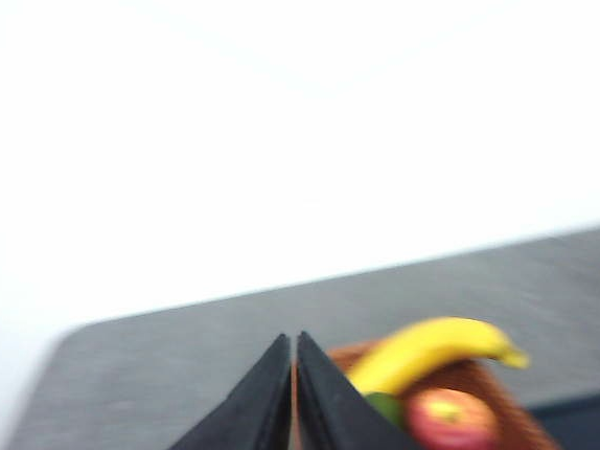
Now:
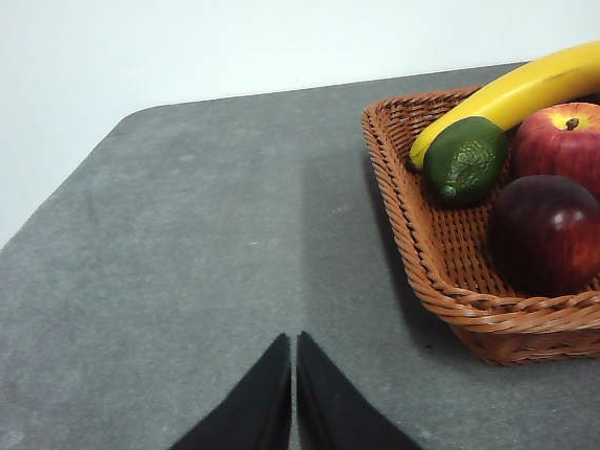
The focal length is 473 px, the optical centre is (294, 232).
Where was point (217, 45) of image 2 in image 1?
[144, 269]
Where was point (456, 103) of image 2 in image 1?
[357, 357]
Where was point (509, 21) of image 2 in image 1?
[393, 234]
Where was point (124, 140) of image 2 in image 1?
[53, 377]
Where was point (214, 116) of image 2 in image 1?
[143, 338]
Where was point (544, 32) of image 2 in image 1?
[421, 240]
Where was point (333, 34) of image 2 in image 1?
[249, 253]
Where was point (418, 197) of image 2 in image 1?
out of view
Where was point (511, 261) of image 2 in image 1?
out of view
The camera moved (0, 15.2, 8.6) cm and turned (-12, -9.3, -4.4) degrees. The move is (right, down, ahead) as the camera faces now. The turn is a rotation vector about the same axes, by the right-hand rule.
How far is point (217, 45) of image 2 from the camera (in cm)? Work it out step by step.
In image 1: (144, 269)
Lens distortion: small
Without the rotation = (144, 269) rotated by (12, 9.3, 4.4) degrees = (226, 161)
Parallax in y = 161 − 45 = 116 px
Pixels from centre = 161 − 232 = -71 px
Depth = (focal length × move down − pixels from centre × move ahead) / parallax = (473 × 15.2 − (-71) × 8.6) / 116 = (7189.6 − (-610.6)) / 116 = 7800.2 / 116 = 67.2 cm
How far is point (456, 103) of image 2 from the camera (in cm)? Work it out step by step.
In image 1: (357, 357)
Lens distortion: small
Without the rotation = (357, 357) rotated by (12, 9.3, 4.4) degrees = (428, 265)
Parallax in y = 265 − 103 = 162 px
Pixels from centre = 265 − 232 = 33 px
Depth = (focal length × move down − pixels from centre × move ahead) / parallax = (473 × 15.2 − 33 × 8.6) / 162 = (7189.6 − 283.8) / 162 = 6905.8 / 162 = 42.6 cm
